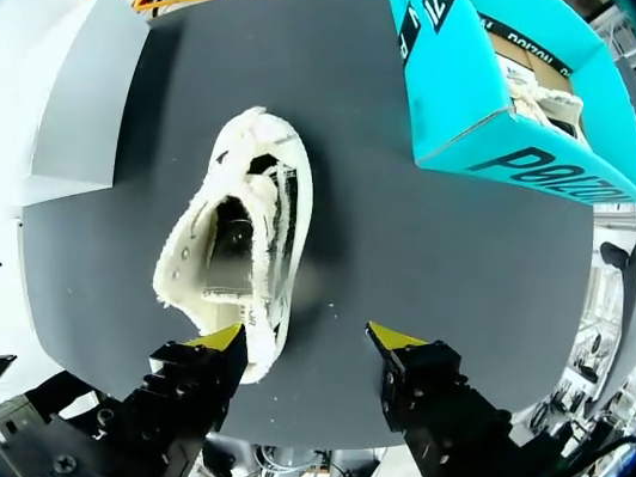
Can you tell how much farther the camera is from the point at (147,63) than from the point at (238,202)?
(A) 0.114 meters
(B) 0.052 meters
B
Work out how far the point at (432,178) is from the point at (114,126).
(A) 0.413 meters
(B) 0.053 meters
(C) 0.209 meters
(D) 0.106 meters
A
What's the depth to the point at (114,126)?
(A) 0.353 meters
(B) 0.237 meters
B
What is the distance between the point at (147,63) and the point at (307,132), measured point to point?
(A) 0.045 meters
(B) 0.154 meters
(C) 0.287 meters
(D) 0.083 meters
C
